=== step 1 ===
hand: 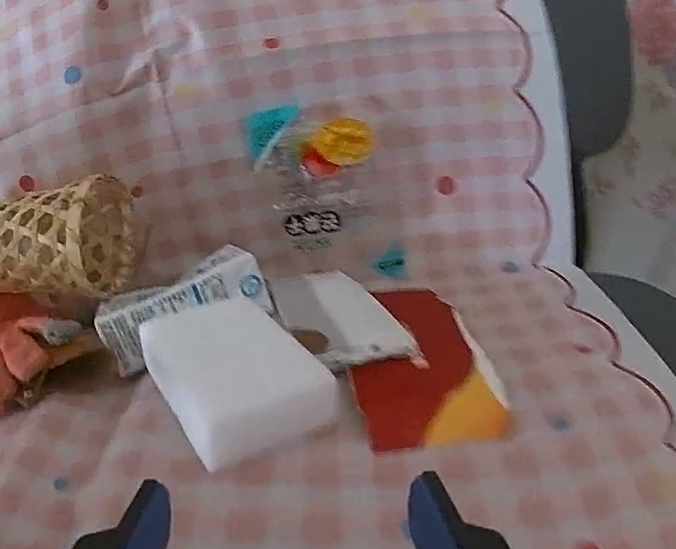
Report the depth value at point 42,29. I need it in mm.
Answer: about 306 mm
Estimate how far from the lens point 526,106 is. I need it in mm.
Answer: about 357 mm
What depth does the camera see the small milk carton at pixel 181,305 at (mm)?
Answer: about 285 mm
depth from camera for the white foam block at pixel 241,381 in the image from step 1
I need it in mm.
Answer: about 217 mm
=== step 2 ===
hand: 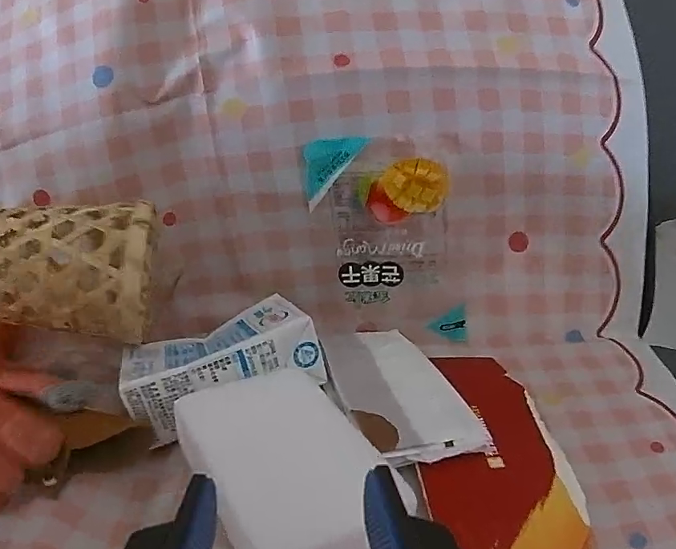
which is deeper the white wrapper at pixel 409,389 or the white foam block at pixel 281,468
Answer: the white wrapper
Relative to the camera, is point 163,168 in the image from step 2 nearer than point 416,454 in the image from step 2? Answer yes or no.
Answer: no
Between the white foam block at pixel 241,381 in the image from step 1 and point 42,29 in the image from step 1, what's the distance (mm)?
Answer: about 323 mm
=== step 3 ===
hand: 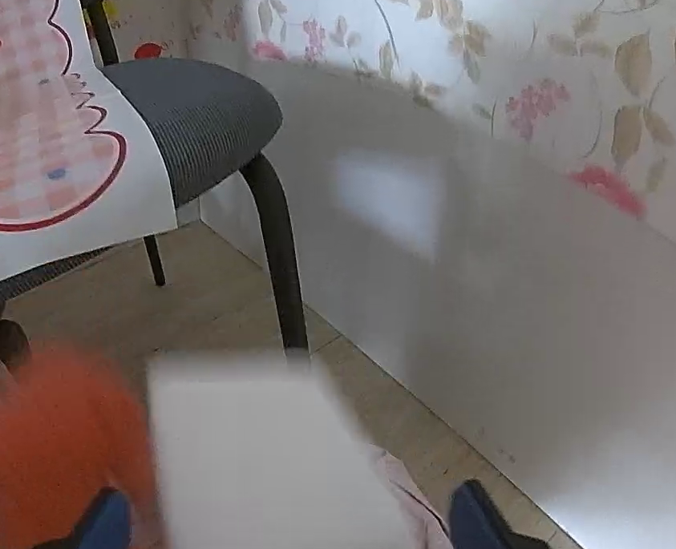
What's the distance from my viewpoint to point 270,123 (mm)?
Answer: about 304 mm
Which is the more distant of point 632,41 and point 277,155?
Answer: point 277,155
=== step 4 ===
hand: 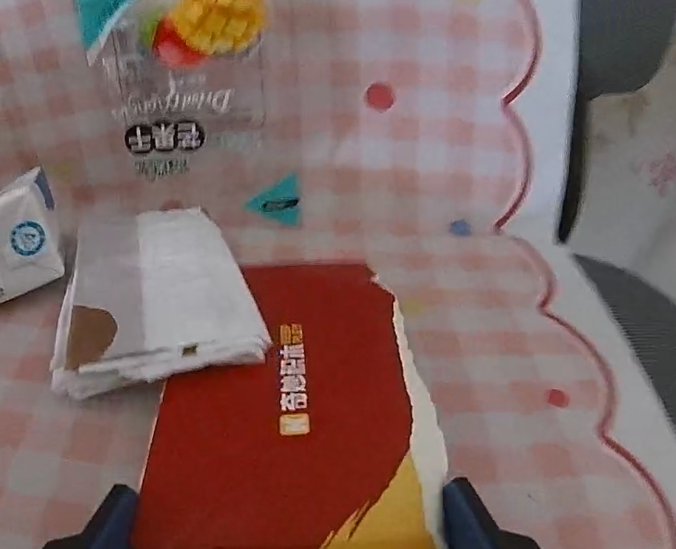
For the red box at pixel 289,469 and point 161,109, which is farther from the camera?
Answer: point 161,109
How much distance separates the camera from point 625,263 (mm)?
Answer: about 513 mm
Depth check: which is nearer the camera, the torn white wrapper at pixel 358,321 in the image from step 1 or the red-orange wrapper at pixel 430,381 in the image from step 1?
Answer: the red-orange wrapper
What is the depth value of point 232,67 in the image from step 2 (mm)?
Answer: about 287 mm
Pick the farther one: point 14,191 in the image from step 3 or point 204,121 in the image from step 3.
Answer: point 204,121 in the image from step 3
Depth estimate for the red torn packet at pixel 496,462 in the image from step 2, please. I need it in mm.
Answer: about 219 mm
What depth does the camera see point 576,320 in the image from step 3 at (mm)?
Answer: about 459 mm
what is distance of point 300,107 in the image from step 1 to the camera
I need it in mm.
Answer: about 350 mm
